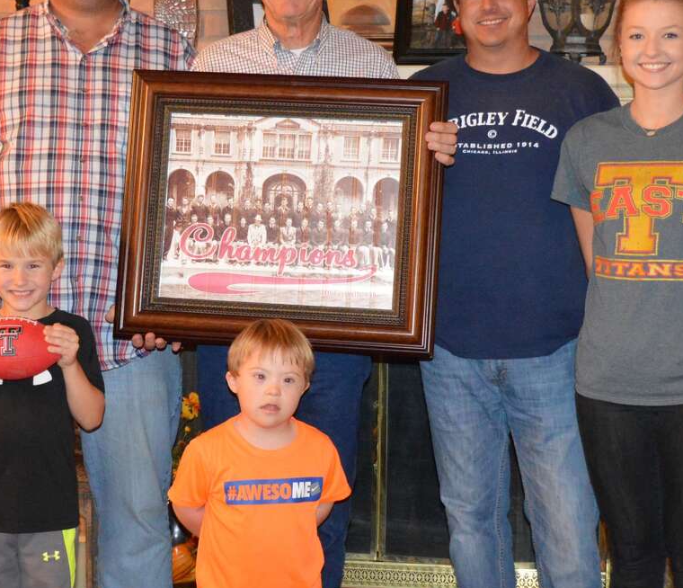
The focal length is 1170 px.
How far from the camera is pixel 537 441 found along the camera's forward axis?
2750 mm

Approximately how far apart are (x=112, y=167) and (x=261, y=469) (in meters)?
0.86

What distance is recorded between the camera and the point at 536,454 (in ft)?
9.06

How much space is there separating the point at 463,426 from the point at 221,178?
32.1 inches

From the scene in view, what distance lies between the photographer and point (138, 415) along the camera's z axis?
2.77m

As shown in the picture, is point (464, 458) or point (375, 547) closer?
point (464, 458)

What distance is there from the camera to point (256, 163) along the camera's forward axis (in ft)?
8.56

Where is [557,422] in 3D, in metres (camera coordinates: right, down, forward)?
(0.49, 0.29, 2.72)

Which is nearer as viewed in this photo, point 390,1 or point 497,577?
point 497,577

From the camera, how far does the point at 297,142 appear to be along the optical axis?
2602 millimetres

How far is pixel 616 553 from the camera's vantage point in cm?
253

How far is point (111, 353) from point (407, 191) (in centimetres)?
79

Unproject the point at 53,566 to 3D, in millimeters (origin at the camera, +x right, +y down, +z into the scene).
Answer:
(-614, 582, 2462)

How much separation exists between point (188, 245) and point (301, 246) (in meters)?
0.25

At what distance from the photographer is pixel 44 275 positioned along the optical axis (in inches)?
96.7

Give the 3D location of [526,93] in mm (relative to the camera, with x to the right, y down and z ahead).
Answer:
(413, -449, 2676)

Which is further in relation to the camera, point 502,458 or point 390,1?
point 390,1

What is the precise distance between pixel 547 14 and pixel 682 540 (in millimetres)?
1573

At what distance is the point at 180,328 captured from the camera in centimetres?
257

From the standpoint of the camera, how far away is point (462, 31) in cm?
272

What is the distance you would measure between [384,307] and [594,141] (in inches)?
22.0
